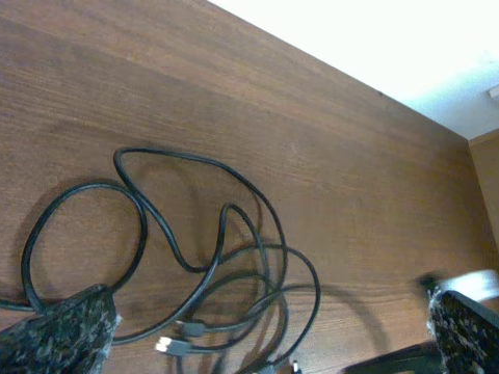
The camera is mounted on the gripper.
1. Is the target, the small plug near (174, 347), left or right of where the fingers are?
left
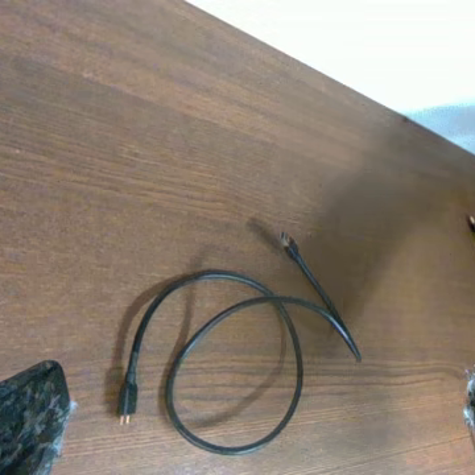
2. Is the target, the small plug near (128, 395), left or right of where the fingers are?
left
